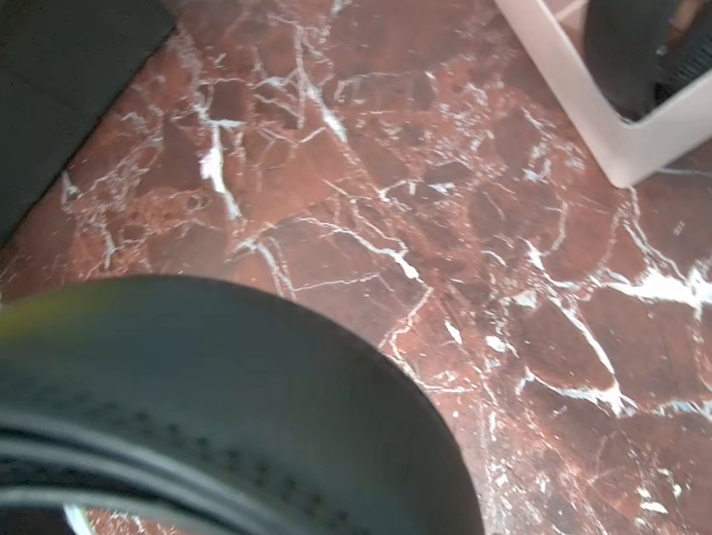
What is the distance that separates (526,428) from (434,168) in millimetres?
172

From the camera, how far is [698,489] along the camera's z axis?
197 millimetres

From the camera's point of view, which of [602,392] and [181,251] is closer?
[602,392]

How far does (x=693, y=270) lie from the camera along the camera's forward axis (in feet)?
0.72

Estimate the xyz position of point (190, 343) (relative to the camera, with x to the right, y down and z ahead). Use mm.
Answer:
(-22, 10, 67)

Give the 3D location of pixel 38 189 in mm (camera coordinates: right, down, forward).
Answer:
(-284, -64, 491)

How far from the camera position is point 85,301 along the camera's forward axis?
73 millimetres

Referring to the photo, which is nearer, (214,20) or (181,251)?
(181,251)

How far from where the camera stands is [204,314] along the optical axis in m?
0.07

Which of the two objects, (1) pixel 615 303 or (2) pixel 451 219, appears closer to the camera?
(1) pixel 615 303

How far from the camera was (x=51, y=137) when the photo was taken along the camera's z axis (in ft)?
1.53

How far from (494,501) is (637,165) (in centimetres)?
19.5

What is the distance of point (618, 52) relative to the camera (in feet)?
0.54

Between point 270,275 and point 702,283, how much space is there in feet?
0.94

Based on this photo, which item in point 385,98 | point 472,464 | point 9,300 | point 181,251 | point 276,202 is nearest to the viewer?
point 472,464

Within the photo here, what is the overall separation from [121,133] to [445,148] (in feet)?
1.04

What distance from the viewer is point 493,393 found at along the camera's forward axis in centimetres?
25.9

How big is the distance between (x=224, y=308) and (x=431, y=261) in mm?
236

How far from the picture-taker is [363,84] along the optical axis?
1.173 feet

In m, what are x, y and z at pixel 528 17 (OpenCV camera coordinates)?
(0.101, -0.135, 0.258)

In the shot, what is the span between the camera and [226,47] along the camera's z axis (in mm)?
436

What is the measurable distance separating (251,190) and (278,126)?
0.172 ft

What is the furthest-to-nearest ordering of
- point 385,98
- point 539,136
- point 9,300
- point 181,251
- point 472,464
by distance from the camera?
1. point 9,300
2. point 181,251
3. point 385,98
4. point 539,136
5. point 472,464
